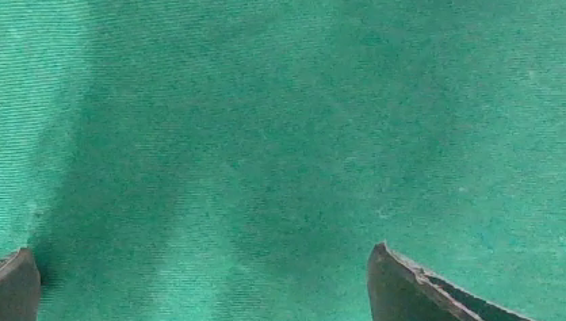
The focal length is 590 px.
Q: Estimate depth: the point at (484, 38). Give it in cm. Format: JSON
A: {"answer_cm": 16.3}
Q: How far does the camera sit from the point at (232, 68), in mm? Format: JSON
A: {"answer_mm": 148}
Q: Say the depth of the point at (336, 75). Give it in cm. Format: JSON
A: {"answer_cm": 15.6}
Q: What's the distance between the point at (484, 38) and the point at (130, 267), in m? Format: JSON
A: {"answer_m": 0.112}
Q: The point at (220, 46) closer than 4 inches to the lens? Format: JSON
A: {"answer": false}
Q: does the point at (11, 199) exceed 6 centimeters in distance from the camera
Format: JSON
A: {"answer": true}
